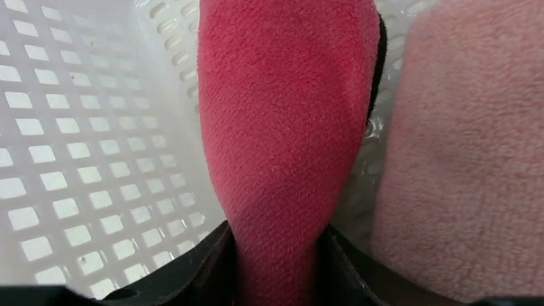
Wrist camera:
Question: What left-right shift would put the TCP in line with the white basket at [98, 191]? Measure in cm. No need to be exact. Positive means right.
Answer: -7

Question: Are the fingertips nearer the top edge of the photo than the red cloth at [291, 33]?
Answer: no

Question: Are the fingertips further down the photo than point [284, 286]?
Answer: no

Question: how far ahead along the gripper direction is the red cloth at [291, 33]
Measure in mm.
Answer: 25

